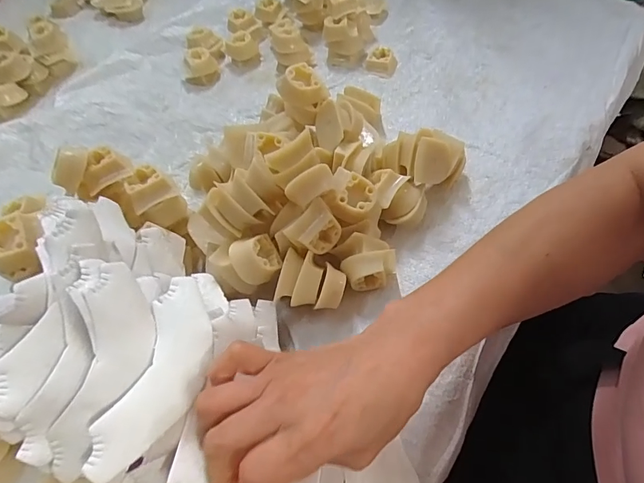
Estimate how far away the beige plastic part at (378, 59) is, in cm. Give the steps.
Edges: (366, 55), (397, 66)
Physical size ≈ 4.1 cm
Size in pixels = √((397 − 366)² + (66 − 55)²) = 33 px
Focal length ≈ 420 px
Depth = focal length × physical size / size in pixels = 420 × 4.1 / 33 = 52.2 cm
